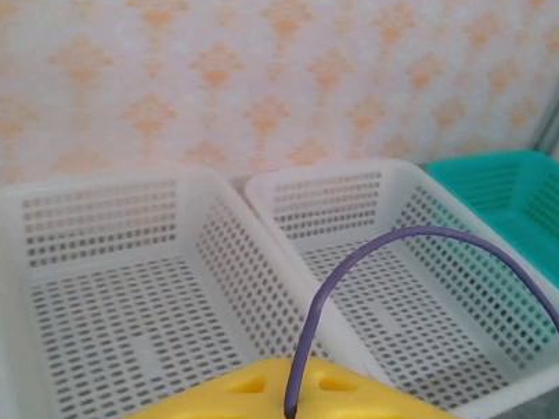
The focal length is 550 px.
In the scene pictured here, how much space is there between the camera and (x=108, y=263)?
0.618 meters

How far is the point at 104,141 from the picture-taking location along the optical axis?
60.1cm

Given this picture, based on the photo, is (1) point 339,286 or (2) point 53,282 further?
(1) point 339,286

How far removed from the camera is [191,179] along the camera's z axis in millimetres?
634

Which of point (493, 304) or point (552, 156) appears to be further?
point (552, 156)

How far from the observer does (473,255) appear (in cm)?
65.6

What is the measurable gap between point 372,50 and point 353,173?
0.158 m

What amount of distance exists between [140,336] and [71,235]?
0.137 metres

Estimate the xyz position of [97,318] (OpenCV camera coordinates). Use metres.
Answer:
(-0.185, 0.111, 0.559)

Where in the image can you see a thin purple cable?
(442, 231)

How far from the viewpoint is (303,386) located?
0.080m

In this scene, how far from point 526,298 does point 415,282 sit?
0.139 metres

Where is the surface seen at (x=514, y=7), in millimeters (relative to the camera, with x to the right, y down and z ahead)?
(309, -266, 699)

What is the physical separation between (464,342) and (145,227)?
0.391 metres

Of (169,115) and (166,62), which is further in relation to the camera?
(169,115)

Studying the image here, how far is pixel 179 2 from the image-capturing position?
537 mm

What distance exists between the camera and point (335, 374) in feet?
0.278

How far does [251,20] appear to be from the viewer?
0.577m
